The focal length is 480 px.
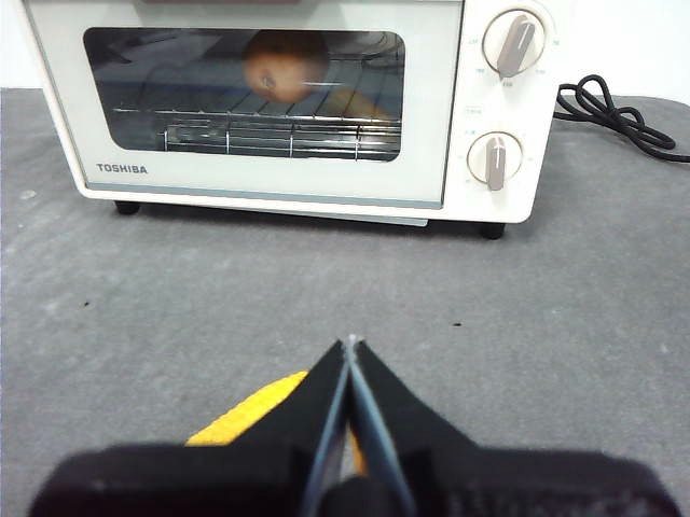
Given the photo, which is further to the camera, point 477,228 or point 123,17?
point 477,228

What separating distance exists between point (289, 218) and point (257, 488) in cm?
38.1

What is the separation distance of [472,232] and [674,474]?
8.85 inches

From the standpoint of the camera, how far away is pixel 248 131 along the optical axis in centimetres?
35.7

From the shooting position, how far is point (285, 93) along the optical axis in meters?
0.338

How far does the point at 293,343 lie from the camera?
0.978 ft

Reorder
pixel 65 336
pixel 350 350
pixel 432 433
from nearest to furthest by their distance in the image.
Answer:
pixel 432 433 → pixel 350 350 → pixel 65 336

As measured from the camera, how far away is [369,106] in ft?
1.098

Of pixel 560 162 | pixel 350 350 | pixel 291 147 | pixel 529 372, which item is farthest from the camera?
pixel 560 162

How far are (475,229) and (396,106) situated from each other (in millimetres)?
135

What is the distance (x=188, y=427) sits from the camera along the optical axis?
0.810ft

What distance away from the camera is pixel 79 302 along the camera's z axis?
0.330 metres

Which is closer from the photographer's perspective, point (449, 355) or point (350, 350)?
point (350, 350)

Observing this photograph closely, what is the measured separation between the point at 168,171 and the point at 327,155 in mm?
127

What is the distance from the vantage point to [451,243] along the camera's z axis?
393 mm

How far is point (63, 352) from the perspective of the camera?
0.290 metres

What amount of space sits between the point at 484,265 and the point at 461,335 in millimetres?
83

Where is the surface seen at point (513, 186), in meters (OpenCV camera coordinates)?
(0.114, -0.050, 0.348)

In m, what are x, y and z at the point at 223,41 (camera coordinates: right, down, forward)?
(-0.086, -0.142, 0.322)

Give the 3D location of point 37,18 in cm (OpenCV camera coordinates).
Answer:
(-21.2, -16.0, 32.4)

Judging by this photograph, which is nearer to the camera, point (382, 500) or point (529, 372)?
point (382, 500)

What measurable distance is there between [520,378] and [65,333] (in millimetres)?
276

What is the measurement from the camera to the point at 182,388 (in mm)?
268
